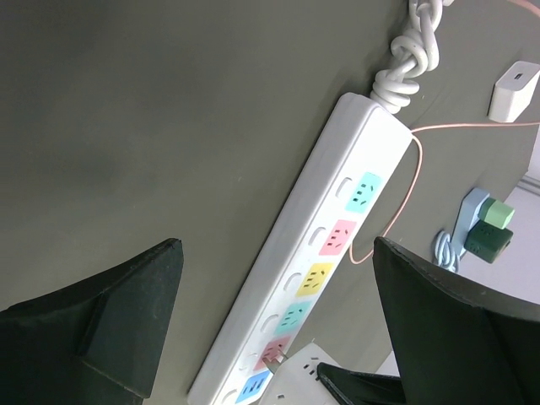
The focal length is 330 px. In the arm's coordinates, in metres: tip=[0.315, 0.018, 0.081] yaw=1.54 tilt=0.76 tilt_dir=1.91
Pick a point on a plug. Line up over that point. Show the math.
Plug: at (516, 84)
Where the gripper would land: (200, 185)
Error right in the picture ≈ 0.420 m
Error up in the picture ≈ -0.014 m (as if seen from straight overhead; perspective puts the point's pixel above the landing spot)
Picture right, in the arm's axes = (cos(yaw), sin(yaw)) = (cos(1.54), sin(1.54)) = (0.031, 1.000)
Picture up, in the arm's axes = (-sin(yaw), cos(yaw)) = (-1.000, 0.031)
Move = error right × picture right + error up × picture up = 0.420 × (0.031, 1.000) + (-0.014) × (-1.000, 0.031) = (0.027, 0.420) m
Target = tip + move = (0.315, 0.018) + (0.027, 0.420) = (0.342, 0.438) m
Length of the move = √(0.027² + 0.420²) = 0.421 m
Lined up before the move (within 0.02 m)? 0.421 ≥ 0.02, so no
